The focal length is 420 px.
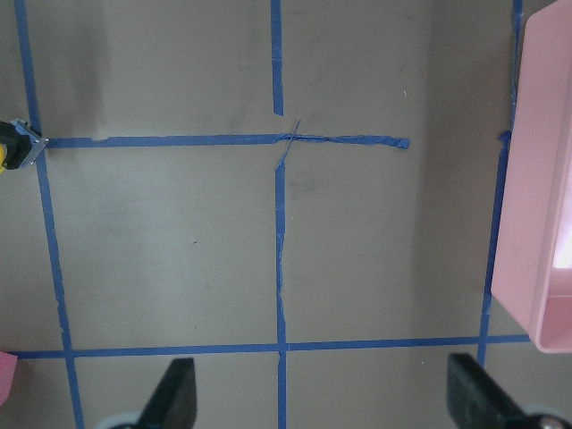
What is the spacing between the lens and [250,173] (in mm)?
430

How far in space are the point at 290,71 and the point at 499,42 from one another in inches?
8.20

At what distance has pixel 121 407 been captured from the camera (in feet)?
1.60

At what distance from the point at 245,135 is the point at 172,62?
9.8 cm

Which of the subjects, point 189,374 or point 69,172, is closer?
point 189,374

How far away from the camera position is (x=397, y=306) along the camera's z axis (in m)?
0.47

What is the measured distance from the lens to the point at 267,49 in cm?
40.3

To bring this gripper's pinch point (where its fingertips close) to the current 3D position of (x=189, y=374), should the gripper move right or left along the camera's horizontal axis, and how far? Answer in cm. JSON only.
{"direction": "left", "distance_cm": 4.4}

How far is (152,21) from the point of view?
393 millimetres

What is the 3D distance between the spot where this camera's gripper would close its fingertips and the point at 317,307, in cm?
31.2

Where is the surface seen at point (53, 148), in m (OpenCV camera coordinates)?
(-0.236, -0.068, 0.417)

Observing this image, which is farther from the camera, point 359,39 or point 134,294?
point 134,294

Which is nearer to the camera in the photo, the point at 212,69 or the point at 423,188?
the point at 212,69

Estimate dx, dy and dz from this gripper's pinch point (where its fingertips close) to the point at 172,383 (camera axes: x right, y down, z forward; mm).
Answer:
(-47, -7, -35)

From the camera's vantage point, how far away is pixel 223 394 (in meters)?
0.49

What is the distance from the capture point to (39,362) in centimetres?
47.2

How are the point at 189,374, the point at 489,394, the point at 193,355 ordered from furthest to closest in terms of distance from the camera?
1. the point at 193,355
2. the point at 189,374
3. the point at 489,394

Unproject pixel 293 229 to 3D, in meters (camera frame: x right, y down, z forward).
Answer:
(0.007, 0.014, 0.446)

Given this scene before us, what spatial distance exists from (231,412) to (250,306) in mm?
140

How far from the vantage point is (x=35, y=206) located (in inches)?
16.94

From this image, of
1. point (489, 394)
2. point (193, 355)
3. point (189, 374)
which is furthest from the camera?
point (193, 355)

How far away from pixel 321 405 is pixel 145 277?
257 millimetres

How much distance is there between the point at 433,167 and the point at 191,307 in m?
0.30

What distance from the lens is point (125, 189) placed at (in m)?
0.43

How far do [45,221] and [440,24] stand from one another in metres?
0.45

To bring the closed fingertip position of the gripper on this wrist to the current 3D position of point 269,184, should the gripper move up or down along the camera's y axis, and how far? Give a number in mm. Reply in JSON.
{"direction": "up", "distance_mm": 91}

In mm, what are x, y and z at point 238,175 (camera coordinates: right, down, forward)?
(-51, -42, 430)
